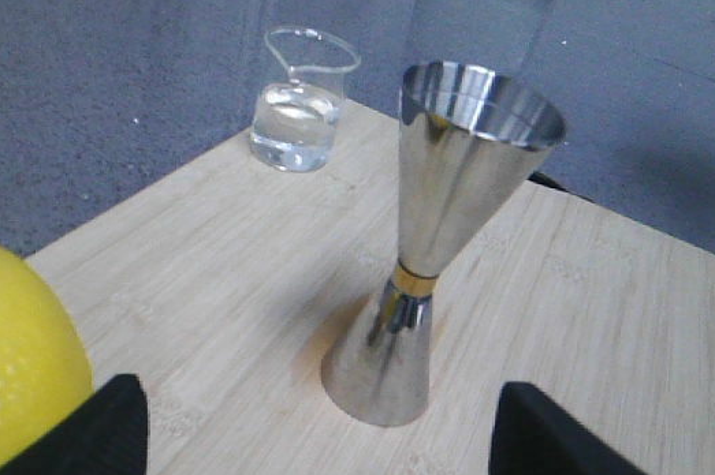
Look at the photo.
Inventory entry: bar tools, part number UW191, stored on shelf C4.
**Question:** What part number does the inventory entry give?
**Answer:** UW191

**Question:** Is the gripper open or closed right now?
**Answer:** The gripper is open.

**Question:** For the next grasp on the jigger at pixel (435, 240), shift left or shift right?
**Answer:** Right!

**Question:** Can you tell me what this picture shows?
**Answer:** A shiny metal double-ended jigger stands on a light wooden board, with a small glass beaker of clear liquid behind it, part of a rounded yellow object at the left, and two dark gripper tips at the bottom edge.

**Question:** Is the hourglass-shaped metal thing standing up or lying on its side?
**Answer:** Standing upright

**Question:** Forward gap along the gripper's axis between gripper tips and the jigger at pixel (435, 240)?
**Answer:** The jigger at pixel (435, 240): 3.5 inches.

